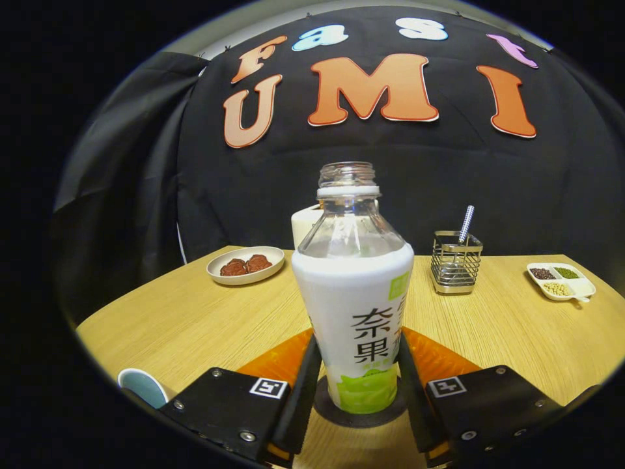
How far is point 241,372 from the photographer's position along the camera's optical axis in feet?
0.27

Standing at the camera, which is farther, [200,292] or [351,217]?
[200,292]

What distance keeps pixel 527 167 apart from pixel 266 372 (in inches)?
25.39

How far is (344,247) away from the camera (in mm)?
83

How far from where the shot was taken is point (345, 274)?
77 millimetres

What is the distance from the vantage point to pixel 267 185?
2.111ft

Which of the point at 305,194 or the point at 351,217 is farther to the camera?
the point at 305,194

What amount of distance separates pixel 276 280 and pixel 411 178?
391mm

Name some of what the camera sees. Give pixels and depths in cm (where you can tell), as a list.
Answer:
- orange mat [439,358]: 7.9 cm
- white cylinder [304,225]: 29.4 cm
- dark round coaster [329,406]
- wire holder [455,263]
- shallow plate [245,265]: 47.3 cm
- striped straw [465,225]: 30.6 cm

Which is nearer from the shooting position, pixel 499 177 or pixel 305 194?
pixel 499 177

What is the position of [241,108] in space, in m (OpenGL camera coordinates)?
(-0.295, 0.525, -0.626)

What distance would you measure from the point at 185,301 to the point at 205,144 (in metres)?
0.72

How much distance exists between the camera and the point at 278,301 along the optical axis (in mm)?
332

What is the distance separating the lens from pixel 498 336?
151mm

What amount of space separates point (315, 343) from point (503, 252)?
0.55 metres

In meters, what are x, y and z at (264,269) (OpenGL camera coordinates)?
(-0.096, -0.076, -0.408)

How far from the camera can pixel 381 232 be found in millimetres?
87

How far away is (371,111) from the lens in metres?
0.43
